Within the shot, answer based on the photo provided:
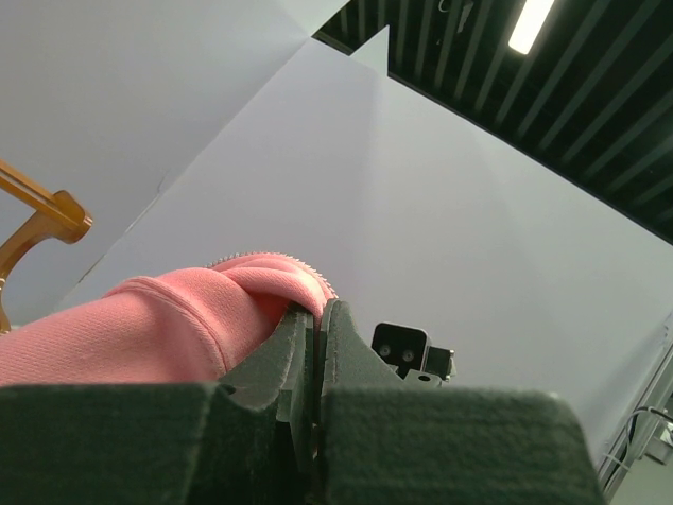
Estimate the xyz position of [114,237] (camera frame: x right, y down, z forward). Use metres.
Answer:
(-0.499, -0.034, 0.934)

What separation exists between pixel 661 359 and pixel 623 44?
153.0 centimetres

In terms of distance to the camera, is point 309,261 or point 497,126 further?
point 497,126

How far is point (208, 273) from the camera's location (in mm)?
137

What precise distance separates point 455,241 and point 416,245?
0.080 meters

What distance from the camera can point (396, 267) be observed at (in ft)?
2.770

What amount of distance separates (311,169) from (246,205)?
165 mm

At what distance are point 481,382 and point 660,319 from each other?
35.2 centimetres

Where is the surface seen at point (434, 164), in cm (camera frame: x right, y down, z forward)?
(21.1, -18.8, 89.3)

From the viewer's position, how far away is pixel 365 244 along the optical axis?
866mm

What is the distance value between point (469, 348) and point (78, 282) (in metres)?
0.852

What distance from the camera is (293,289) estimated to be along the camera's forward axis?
0.134 metres

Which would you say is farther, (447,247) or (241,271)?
(447,247)

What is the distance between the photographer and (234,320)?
133 millimetres

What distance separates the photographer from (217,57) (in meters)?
0.852

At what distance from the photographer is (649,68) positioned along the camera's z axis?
1.708 meters

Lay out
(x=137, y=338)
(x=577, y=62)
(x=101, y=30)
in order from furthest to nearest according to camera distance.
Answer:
(x=577, y=62) → (x=101, y=30) → (x=137, y=338)

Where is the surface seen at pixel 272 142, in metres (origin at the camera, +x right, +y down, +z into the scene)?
(-0.148, -0.252, 0.962)

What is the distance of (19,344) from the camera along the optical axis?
11.4cm

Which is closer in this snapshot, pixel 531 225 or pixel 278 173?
pixel 531 225

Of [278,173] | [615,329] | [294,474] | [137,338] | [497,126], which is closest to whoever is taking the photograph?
[294,474]

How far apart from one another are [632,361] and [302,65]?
37.08 inches

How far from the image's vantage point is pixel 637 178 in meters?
2.192
